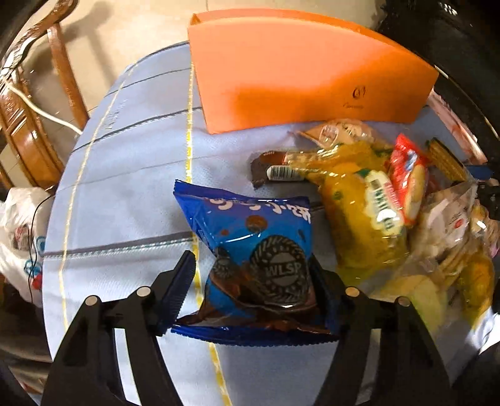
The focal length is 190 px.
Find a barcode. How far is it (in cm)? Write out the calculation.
Location: (277, 172)
Edges: (266, 173), (300, 173)
Size in pixels = 300 - 266 = 34 px
Actual size: about 2.7 cm
Distance from the camera = focal length * actual size / size in pixels = 190 * 2.7 / 34 = 15.1 cm
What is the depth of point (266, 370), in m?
0.100
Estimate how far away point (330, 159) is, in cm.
14.4
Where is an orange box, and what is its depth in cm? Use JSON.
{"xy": [266, 66], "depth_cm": 12.3}
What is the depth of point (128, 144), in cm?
19.2
